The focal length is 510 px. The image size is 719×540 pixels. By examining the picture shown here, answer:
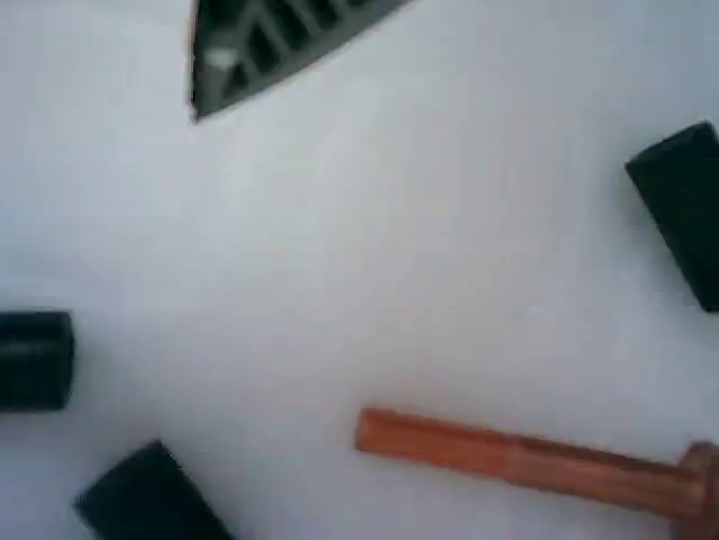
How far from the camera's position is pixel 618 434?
0.22 meters

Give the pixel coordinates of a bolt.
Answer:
[528, 461]

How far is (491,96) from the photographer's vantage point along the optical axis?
0.744 ft

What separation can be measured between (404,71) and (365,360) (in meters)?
0.13

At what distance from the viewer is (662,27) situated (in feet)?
0.75

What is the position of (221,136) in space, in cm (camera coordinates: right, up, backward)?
(-5.8, 5.6, -22.7)

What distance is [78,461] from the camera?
0.22 meters

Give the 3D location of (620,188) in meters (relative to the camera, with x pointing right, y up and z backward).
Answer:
(0.118, 0.033, -0.227)

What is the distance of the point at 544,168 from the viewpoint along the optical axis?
226 mm

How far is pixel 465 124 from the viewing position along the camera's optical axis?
0.742 feet

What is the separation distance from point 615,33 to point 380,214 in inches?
5.18

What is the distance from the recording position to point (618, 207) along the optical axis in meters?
0.23

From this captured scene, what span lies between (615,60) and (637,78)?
0.01 metres

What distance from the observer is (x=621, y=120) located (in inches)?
8.95
